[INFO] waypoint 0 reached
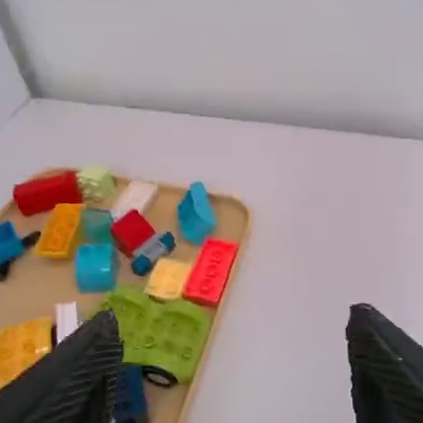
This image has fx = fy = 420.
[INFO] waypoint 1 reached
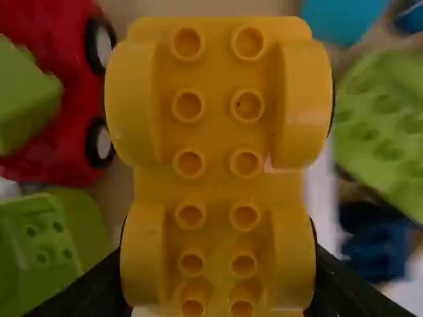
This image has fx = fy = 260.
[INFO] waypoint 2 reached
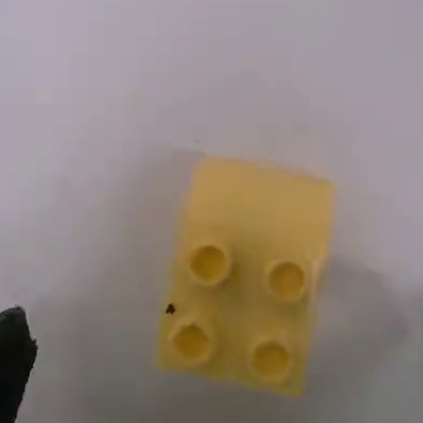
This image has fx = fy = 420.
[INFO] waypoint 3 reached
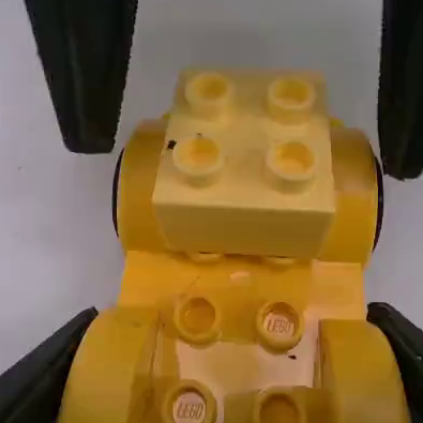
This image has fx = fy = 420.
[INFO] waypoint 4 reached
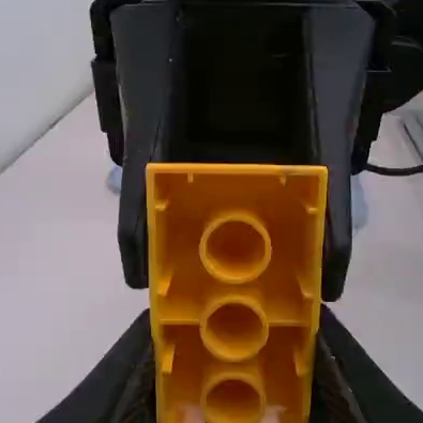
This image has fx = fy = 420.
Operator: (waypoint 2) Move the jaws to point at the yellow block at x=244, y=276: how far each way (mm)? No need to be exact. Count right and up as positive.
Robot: (2, 14)
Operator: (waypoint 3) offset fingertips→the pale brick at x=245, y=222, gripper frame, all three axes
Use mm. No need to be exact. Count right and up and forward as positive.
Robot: (2, 32, -5)
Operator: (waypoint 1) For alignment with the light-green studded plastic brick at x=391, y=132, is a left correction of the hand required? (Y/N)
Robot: N
